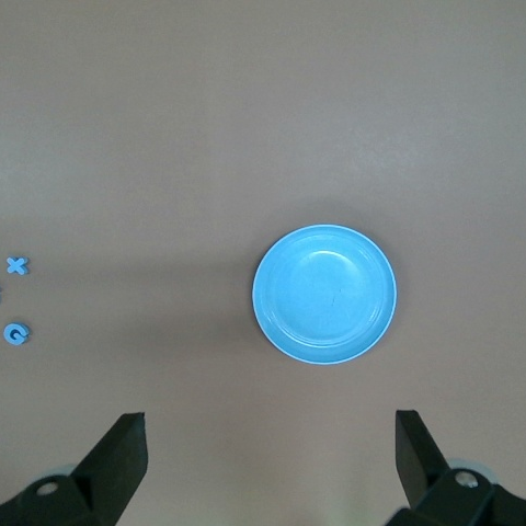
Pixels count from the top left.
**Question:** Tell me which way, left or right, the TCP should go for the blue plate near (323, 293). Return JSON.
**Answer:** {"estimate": "right"}

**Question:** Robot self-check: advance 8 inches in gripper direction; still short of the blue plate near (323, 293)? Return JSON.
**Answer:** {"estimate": true}

